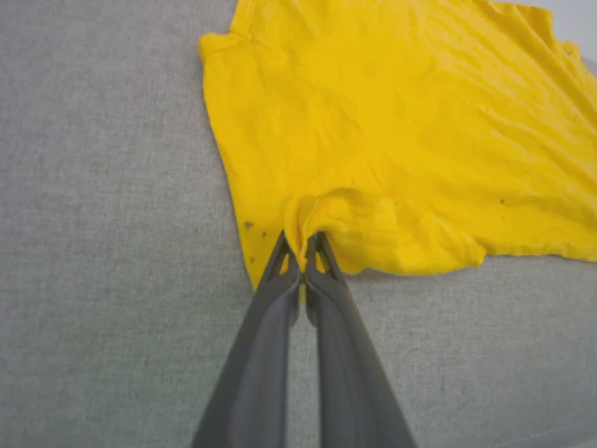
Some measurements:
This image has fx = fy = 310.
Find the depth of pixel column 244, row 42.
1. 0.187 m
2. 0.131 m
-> 1. 0.187 m
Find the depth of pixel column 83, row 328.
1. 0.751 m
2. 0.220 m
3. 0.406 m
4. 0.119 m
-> 4. 0.119 m
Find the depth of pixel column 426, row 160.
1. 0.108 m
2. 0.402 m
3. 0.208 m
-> 3. 0.208 m
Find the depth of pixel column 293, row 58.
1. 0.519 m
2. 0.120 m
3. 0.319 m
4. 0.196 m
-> 4. 0.196 m
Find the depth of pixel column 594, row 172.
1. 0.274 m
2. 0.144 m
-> 1. 0.274 m
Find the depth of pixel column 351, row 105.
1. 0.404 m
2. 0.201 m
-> 2. 0.201 m
